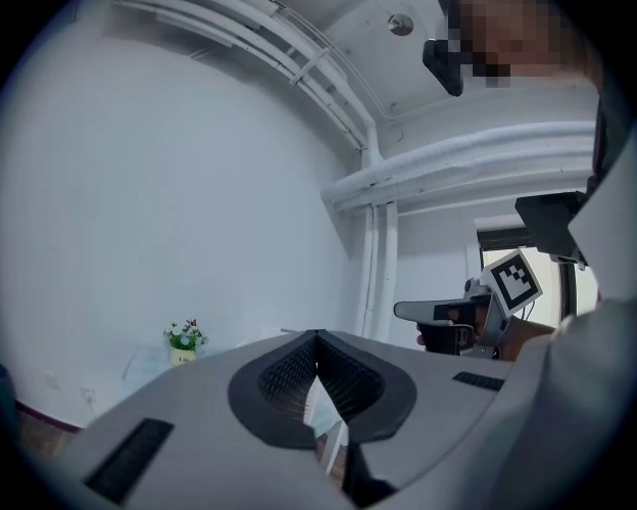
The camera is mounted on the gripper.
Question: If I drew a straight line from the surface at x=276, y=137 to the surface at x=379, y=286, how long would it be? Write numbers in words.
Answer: One thousand four hundred seventeen millimetres.

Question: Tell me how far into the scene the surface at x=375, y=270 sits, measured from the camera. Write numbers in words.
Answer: One thousand one hundred fifty-nine millimetres.

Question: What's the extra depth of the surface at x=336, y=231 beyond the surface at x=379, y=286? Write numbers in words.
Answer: Three hundred forty-three millimetres.

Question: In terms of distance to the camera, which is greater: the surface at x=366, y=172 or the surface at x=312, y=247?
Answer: The surface at x=312, y=247.

